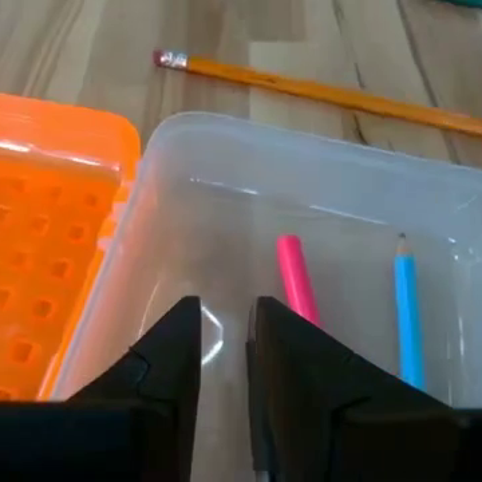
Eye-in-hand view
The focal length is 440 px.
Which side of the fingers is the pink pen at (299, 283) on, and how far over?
1.1 inches to the right
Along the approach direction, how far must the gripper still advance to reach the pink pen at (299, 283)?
approx. 1.7 inches
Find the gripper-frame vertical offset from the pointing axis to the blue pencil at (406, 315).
0.8 inches down
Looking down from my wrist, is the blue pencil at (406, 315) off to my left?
no
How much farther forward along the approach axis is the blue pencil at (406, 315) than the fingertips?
approx. 1.6 inches
